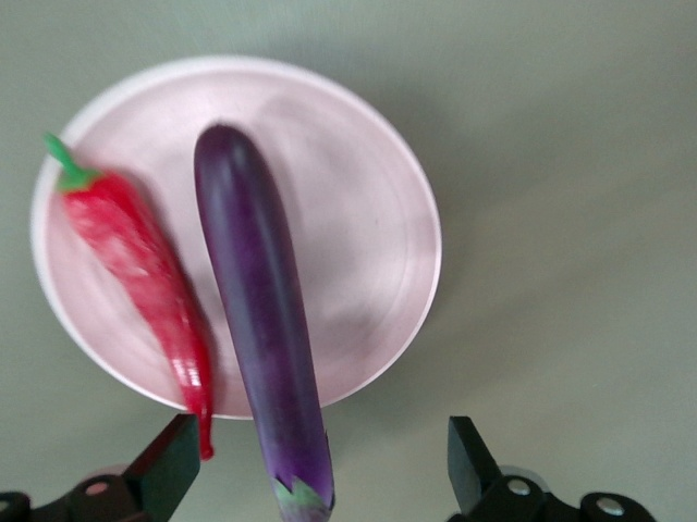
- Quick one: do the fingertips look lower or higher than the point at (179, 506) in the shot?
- higher
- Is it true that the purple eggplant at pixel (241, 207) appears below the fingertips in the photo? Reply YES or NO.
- NO
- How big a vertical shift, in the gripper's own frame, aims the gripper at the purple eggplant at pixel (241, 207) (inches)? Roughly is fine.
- 3in up
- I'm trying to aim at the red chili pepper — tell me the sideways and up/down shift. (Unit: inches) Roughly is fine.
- 4in left and 3in up
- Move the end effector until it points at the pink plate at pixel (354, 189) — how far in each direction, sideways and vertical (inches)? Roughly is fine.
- 0in right and 4in up
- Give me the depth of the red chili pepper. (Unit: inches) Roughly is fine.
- 7in
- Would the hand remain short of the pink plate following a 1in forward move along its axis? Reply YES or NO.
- YES
